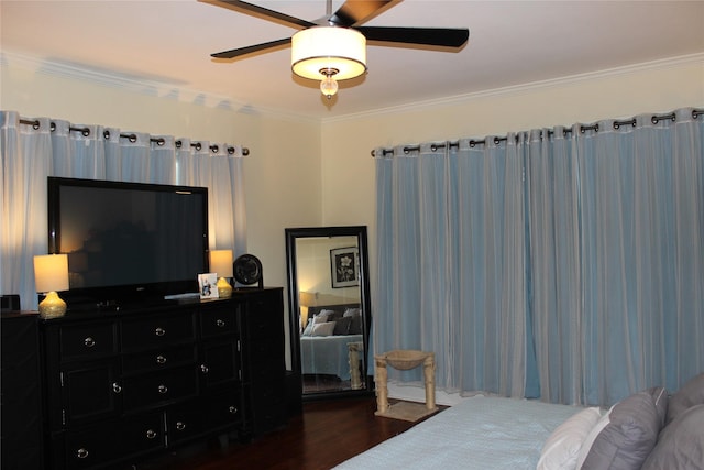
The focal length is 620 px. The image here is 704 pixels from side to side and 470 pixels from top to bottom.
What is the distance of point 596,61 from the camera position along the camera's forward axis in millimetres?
4301

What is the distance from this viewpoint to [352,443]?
14.3 feet

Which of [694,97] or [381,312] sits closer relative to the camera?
[694,97]

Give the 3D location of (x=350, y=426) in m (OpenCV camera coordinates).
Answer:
(-0.01, 1.47, 4.76)

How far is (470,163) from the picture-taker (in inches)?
203

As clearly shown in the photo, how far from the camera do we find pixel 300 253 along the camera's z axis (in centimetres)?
564

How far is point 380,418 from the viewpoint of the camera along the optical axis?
494 cm

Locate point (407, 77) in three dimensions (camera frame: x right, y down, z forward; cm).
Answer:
(41, -117, 462)

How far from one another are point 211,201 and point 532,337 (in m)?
2.73

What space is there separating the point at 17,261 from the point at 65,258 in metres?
0.35

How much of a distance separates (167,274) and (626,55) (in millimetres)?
3483

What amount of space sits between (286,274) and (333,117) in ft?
5.21

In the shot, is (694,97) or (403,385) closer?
(694,97)

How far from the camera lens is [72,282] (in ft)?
12.3

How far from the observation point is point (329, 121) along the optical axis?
19.9 ft

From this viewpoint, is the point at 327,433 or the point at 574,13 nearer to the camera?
the point at 574,13

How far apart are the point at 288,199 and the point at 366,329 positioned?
141 cm

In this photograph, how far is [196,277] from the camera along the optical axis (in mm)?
4492

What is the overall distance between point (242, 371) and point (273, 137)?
222 cm

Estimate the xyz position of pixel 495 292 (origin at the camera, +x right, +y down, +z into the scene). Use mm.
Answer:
(1159, 462, 4996)

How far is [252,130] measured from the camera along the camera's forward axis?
213 inches

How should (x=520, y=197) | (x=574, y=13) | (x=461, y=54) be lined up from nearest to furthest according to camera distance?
(x=574, y=13), (x=461, y=54), (x=520, y=197)

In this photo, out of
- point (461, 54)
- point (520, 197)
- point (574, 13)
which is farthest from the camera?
point (520, 197)
